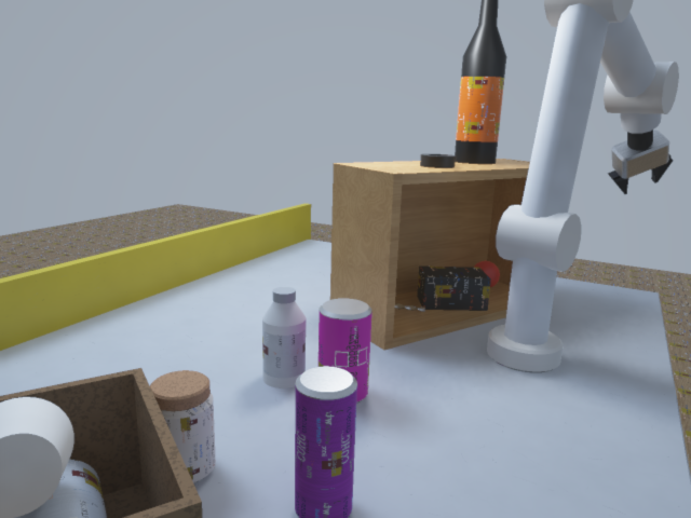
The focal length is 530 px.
the bottle seen at (283, 340) compared to the spot at pixel (313, 267), nearer:
The bottle seen at (283, 340).
the can seen at (346, 339) depth from viewpoint:
25.0 inches.
the box seen at (454, 288) depth from viewpoint:
37.3 inches.
the spot at pixel (275, 357) depth:
27.1 inches.
distance camera to the spot at pixel (554, 169):
28.4 inches.
Distance (the bottle seen at (283, 340), the can seen at (346, 339)):
3.7 inches.
